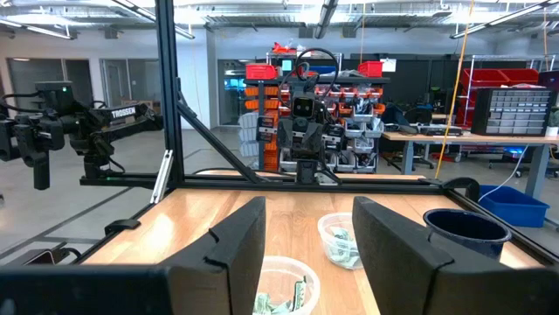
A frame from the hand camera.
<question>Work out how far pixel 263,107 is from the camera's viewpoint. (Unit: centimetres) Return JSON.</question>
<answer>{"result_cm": 268.0}</answer>
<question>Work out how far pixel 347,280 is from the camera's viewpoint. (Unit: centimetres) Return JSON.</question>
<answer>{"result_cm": 39.8}</answer>
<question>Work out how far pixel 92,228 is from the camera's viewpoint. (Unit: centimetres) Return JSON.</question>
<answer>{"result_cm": 236.9}</answer>
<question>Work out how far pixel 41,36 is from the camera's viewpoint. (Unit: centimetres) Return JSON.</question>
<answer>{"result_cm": 514.7}</answer>
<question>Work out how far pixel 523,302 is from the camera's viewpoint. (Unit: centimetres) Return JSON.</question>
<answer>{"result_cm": 4.0}</answer>
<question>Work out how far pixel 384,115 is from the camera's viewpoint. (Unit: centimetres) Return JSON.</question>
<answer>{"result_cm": 255.6}</answer>
